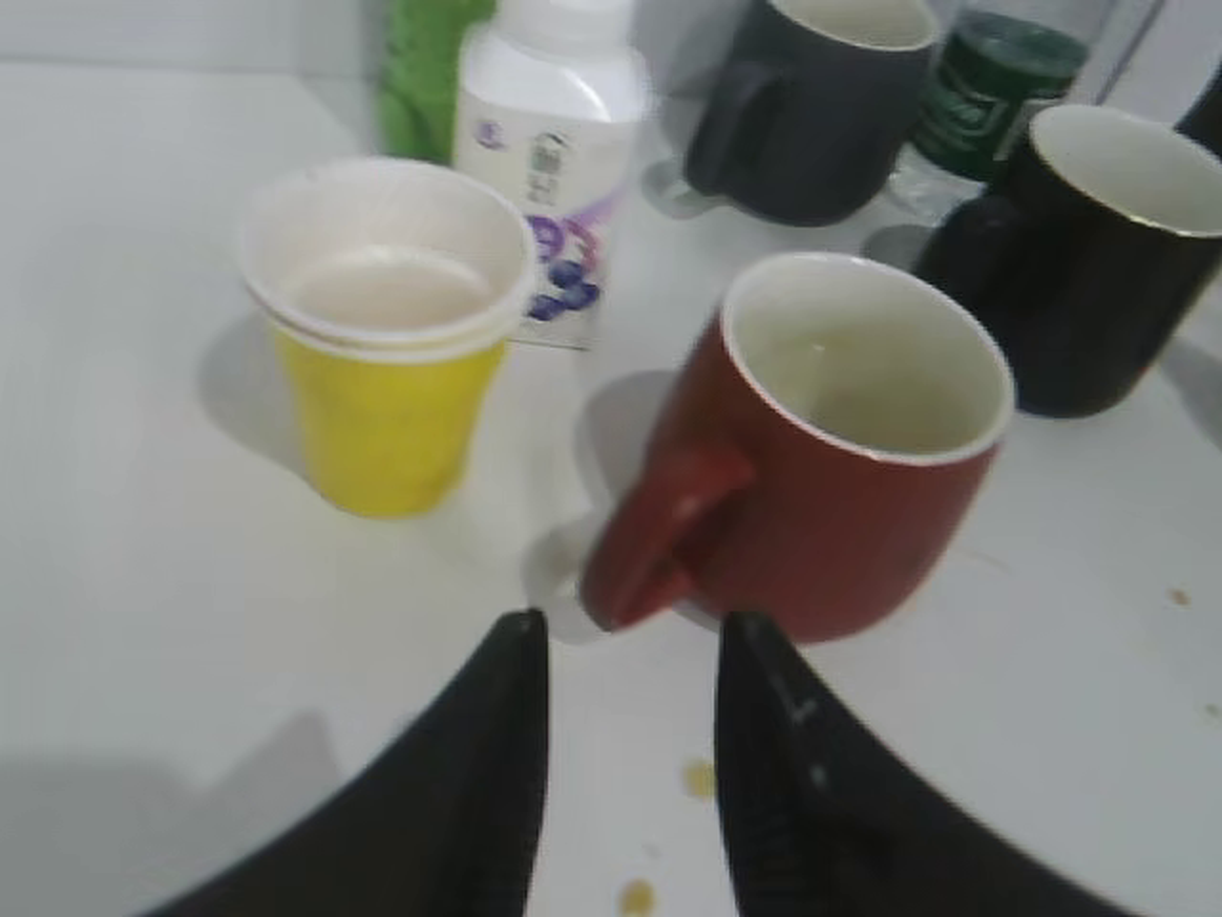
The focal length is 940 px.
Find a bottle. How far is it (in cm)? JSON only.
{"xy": [554, 85], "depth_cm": 27.2}
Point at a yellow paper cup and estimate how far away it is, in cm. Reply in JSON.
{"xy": [388, 392], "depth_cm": 22.7}
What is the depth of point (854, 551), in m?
0.234
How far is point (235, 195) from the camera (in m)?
0.363
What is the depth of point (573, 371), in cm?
33.4
